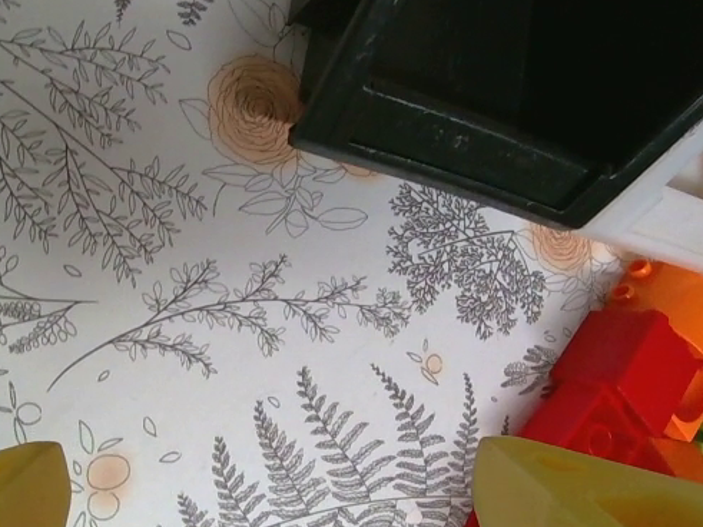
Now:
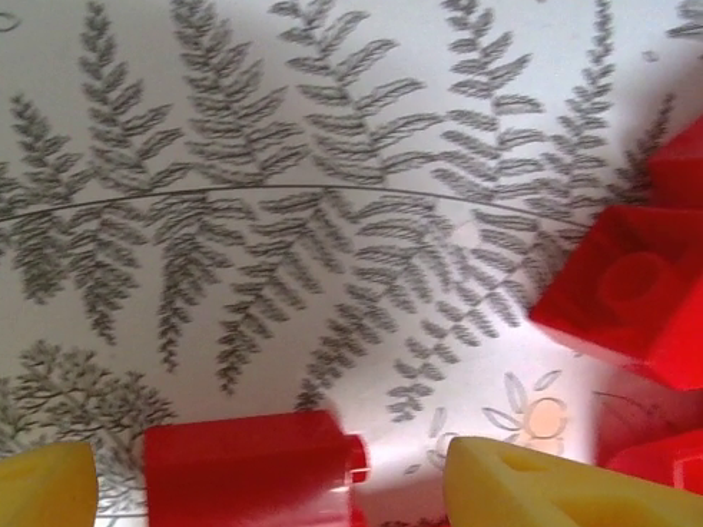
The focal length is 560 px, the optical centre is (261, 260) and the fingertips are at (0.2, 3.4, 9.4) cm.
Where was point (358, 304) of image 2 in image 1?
out of view
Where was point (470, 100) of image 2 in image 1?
[408, 444]
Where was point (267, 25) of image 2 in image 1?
[304, 428]
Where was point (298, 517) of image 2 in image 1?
out of view
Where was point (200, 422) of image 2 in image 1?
out of view
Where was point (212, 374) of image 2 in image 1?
out of view
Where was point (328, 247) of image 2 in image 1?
out of view
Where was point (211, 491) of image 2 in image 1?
out of view
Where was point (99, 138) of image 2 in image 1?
[223, 507]
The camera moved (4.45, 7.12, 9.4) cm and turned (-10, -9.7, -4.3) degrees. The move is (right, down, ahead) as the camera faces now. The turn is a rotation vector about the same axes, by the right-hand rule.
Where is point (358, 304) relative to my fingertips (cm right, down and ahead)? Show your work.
Same point in image 1: out of view, so can't triangulate
Depth by eye ≈ 11.6 cm
Right of the camera = (x - centre x) × depth / focal length = (358 - 261) × 11.6 / 560 = 2.0 cm
Down from the camera = (y - centre y) × depth / focal length = (304 - 260) × 11.6 / 560 = 0.9 cm
Offset = (right, down, depth) - fingertips = (2.0, 0.9, 11.6) - (0.2, 3.4, 9.4) = (1.8, -2.5, 2.2) cm
Between the fingers? no
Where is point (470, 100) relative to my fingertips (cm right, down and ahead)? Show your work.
Same point in image 1: (408, 444)
Lens distortion: small
Corrected for the turn = (408, 444) rotated by (10, 9.7, 4.3) degrees = (495, 362)
Disparity in y = 362 - 100 = 262 px
Pixels from centre = 362 - 260 = 102 px
Depth = (focal length × move down - pixels from centre × move ahead) / disparity = (560 × 7.12 - 102 × 9.4) / 262 = (3987.2 - 958.8) / 262 = 3028.4 / 262 = 11.6 cm
Right of the camera = (x - centre x) × depth / focal length = (470 - 261) × 11.6 / 560 = 4.3 cm
Down from the camera = (y - centre y) × depth / focal length = (100 - 260) × 11.6 / 560 = -3.3 cm
Offset = (right, down, depth) - fingertips = (4.3, -3.3, 11.6) - (0.2, 3.4, 9.4) = (4.1, -6.7, 2.2) cm
Between the fingers? no
